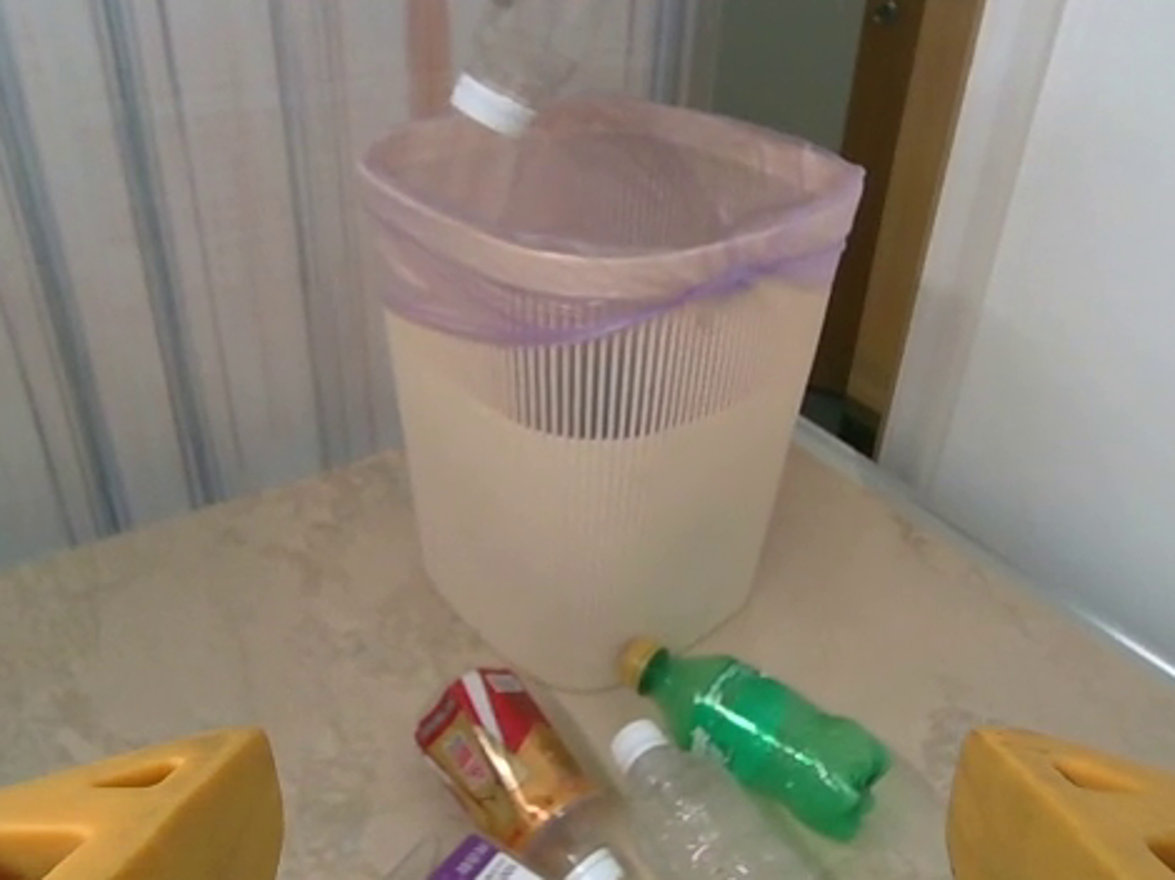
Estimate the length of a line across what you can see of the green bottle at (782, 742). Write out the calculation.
Real size ~ 16.2 cm
Opposite edges: (628, 645), (871, 798)
Apparent size = sqrt((871 - 628)**2 + (798 - 645)**2) = 287 px
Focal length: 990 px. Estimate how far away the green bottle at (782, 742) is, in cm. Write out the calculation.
Depth = focal length * real size / apparent size = 990 * 16.2 / 287 = 55.9 cm
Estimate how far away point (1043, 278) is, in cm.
75.8
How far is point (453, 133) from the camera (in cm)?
62.0
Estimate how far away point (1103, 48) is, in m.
0.67
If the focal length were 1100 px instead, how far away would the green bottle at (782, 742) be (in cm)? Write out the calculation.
Depth = focal length * real size / apparent size = 1100 * 16.2 / 287 = 62.1 cm
